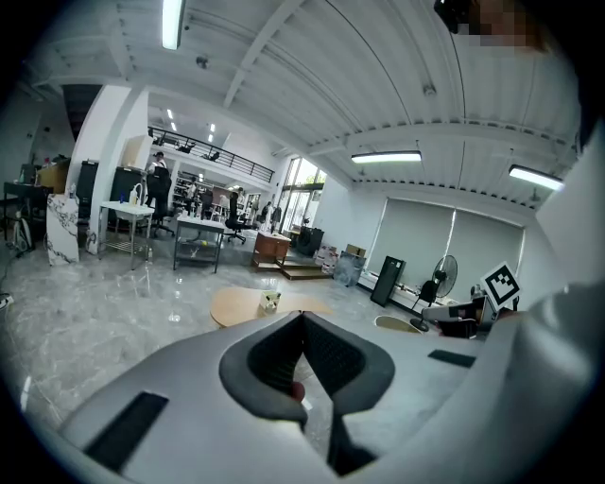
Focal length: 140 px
Point (222, 291) — depth?
Answer: 1.02 meters
how far the table at (241, 306) from point (234, 227)
Answer: 2.65 meters
Guess how far the table at (241, 306) is from the lens.
Answer: 0.93 meters
